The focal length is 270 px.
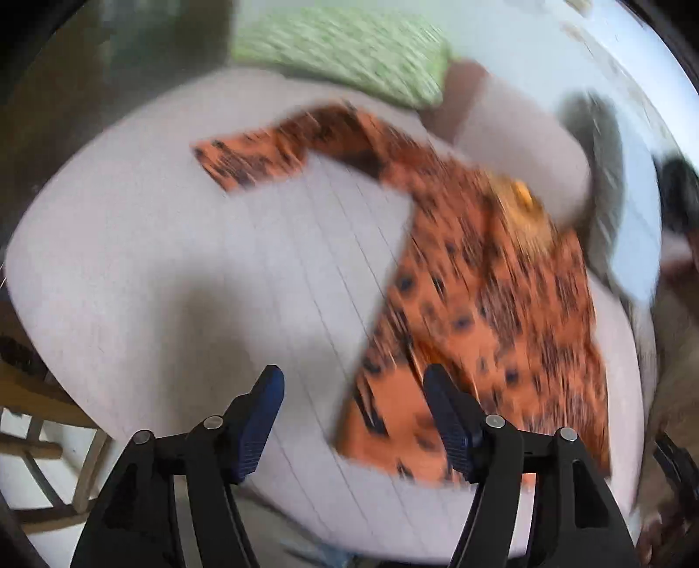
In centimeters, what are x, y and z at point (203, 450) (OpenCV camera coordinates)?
(-4.3, 4.5, 6.1)

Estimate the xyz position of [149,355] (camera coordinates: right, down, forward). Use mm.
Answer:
(-163, 48, 170)

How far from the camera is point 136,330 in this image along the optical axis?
0.173 m

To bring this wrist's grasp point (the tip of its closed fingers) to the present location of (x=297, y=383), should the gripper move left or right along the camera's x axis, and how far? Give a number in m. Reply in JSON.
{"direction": "left", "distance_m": 0.042}

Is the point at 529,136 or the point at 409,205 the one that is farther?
the point at 529,136

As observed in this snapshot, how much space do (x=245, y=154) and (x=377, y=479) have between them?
0.384 meters

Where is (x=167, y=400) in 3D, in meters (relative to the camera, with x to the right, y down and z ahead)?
(-0.141, 0.080, 0.161)

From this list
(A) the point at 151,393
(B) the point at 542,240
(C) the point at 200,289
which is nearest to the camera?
(A) the point at 151,393

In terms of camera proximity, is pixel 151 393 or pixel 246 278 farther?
pixel 246 278

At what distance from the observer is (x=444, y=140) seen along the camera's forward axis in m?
0.551

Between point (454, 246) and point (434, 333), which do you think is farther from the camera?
point (454, 246)

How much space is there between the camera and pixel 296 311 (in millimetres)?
227

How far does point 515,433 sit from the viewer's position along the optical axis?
6.6cm

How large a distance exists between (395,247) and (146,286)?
0.259 metres

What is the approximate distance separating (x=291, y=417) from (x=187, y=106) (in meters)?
0.521

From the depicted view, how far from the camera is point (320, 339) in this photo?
0.223m

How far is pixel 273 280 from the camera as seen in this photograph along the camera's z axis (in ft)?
0.769

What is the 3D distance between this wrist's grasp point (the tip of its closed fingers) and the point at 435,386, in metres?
0.045

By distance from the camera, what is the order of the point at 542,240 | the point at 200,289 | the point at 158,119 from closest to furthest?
1. the point at 200,289
2. the point at 158,119
3. the point at 542,240

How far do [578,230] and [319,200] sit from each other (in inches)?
28.67

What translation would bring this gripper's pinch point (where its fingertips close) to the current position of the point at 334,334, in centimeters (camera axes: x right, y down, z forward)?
(-1.4, -0.2, 9.8)

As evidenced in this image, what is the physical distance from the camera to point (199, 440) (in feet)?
0.212

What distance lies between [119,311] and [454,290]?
33.7 centimetres

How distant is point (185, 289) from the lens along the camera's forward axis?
204 mm

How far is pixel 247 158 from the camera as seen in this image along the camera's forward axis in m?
0.297

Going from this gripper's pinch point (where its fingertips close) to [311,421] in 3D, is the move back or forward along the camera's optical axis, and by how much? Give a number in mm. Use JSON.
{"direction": "forward", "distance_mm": 58}

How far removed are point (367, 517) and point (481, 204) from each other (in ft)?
1.452
